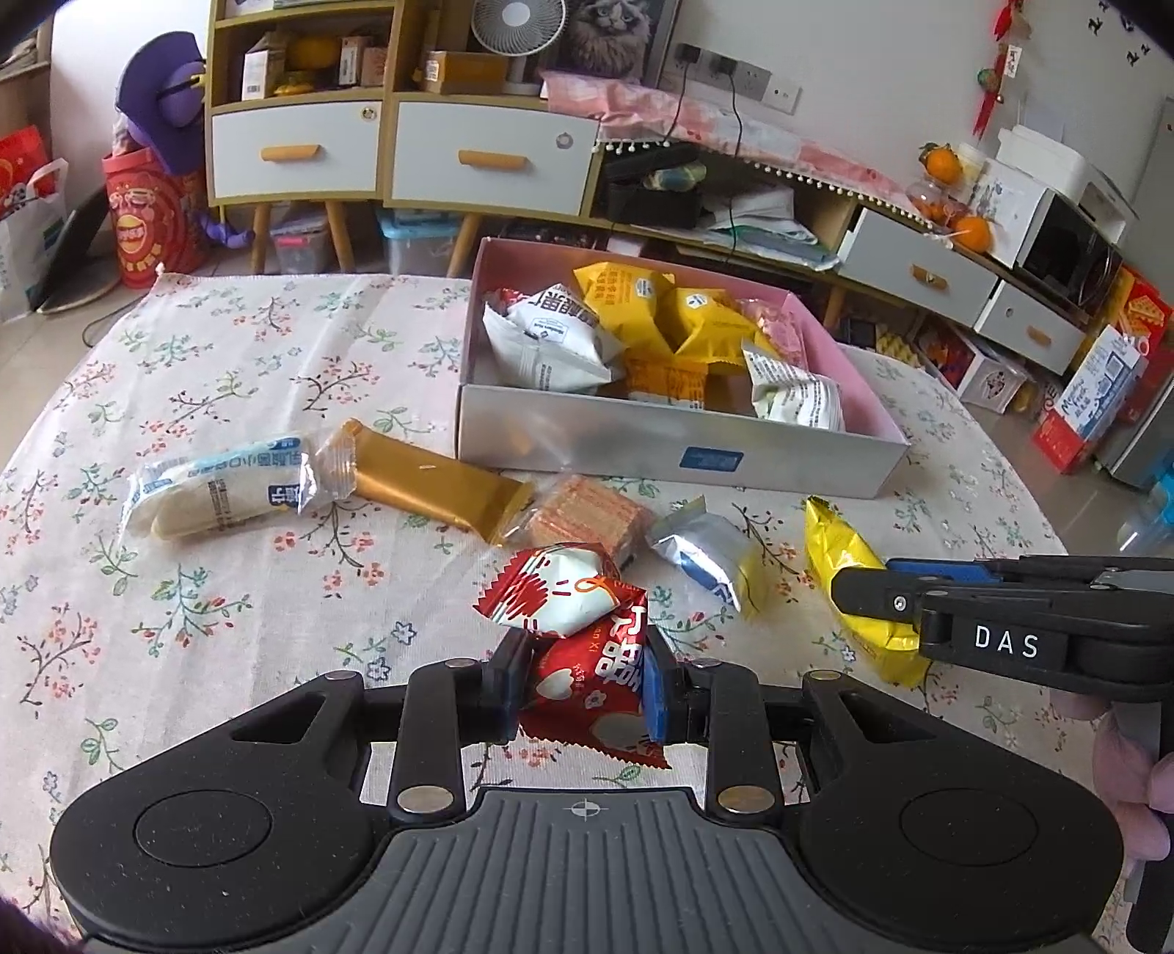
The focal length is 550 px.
**Question:** Could you tell me the width of the red packet at pixel 552,591? Tell me briefly.
**Answer:** Close to 3.3 centimetres.

**Question:** Between the red packet at pixel 552,591 and the box at pixel 475,74, what's closest to the camera? Tell me briefly.
**Answer:** Going with the red packet.

**Question:** Please estimate how far the red packet at pixel 552,591 lies from the white packet at pixel 792,395. Answer in a sentence.
**Answer:** I'd say 21.6 centimetres.

